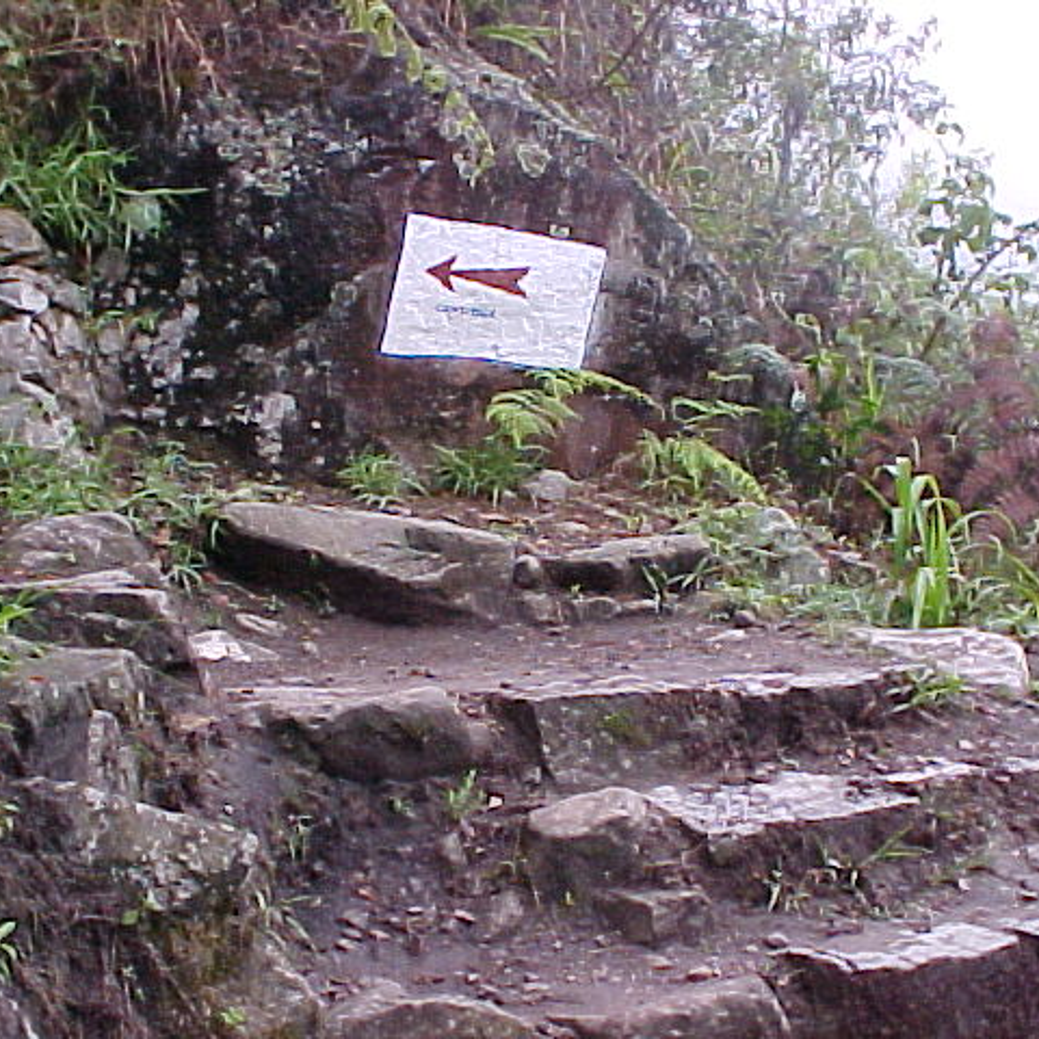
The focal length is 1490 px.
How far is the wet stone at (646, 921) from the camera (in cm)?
316.0
